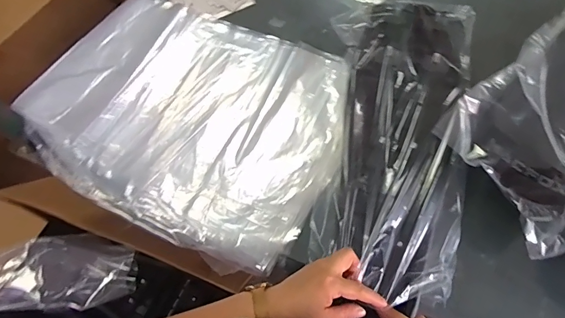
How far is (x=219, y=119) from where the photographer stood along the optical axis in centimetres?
73.9

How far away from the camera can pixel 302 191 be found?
2.171 feet

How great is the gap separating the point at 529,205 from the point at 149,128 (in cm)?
64.5

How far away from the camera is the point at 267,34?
83.2cm

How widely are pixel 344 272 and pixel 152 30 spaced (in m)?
0.640

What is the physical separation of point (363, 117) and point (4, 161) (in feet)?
5.961

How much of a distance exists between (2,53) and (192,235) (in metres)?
1.014

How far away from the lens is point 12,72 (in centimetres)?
130.1

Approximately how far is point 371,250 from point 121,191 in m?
0.465

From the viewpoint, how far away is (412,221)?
504 millimetres

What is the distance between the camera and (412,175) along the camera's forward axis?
1.693 ft

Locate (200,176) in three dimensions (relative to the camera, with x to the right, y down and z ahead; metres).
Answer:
(-0.141, 0.031, 0.700)

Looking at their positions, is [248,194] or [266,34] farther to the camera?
[266,34]

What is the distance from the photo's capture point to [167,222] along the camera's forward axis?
2.252 feet

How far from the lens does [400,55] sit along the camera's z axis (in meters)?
0.595

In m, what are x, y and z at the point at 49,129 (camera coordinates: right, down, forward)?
(-0.415, -0.053, 0.756)

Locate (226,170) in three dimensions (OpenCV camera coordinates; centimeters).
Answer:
(-9.5, 2.0, 69.2)

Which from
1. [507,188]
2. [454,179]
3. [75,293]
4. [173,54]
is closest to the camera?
[507,188]

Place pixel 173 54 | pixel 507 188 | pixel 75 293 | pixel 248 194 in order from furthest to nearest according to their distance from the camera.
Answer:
pixel 75 293 > pixel 173 54 > pixel 248 194 > pixel 507 188

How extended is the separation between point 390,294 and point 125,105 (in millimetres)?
591

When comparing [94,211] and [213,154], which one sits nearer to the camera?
[213,154]

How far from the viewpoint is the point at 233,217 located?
2.165ft

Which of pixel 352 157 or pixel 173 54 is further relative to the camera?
pixel 173 54
